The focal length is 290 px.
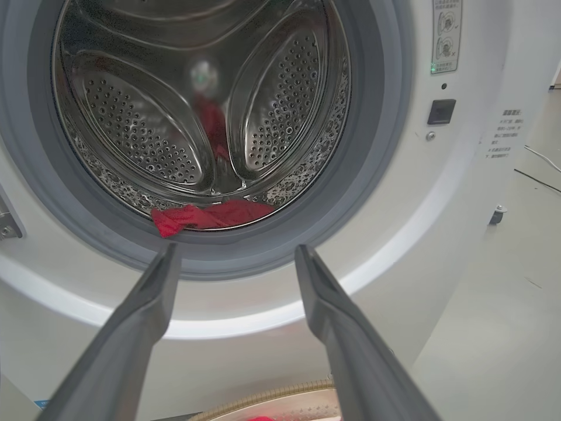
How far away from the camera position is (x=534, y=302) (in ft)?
2.250

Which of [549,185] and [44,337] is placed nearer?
[44,337]

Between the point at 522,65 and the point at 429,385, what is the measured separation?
0.494 meters

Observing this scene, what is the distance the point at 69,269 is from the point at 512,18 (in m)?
0.411

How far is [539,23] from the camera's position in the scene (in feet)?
0.714

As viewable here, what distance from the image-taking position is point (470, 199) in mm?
297

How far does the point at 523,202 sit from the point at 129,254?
4.093 feet

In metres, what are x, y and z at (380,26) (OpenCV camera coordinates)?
(0.068, -0.127, 0.202)

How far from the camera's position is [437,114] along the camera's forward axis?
0.256 meters

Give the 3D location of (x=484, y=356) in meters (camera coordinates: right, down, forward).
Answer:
(0.371, 0.267, 0.563)

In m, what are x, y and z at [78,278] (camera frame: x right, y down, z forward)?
(-0.196, 0.067, 0.253)

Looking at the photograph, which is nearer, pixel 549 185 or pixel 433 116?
pixel 433 116

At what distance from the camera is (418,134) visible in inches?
10.35

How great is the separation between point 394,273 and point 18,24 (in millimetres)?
381

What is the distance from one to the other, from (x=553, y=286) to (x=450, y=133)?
28.29 inches

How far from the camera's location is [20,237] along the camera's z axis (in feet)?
0.700

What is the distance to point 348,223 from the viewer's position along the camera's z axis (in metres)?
0.301

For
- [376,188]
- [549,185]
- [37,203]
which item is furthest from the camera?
[549,185]

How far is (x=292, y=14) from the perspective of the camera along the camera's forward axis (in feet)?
1.385

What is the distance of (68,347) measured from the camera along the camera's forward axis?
0.273m

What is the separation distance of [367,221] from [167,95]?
1.407 ft

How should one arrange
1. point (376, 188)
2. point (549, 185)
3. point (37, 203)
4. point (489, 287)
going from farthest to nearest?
point (549, 185) > point (489, 287) > point (376, 188) > point (37, 203)

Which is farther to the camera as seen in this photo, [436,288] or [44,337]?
[436,288]
